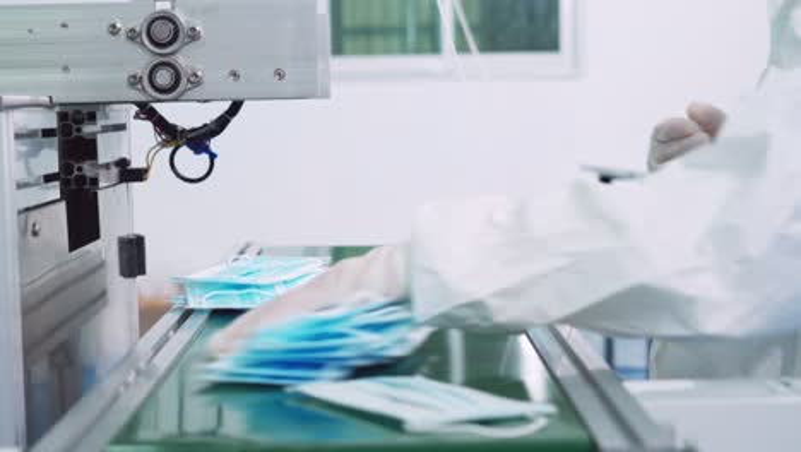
which nearer the blue surgical mask at (433, 404) vs the black cable at (189, 136) = The blue surgical mask
range the blue surgical mask at (433, 404) to the white glove at (324, 293) = 0.17 meters
distance from camera to the white glove at (324, 293) = 1.31 meters
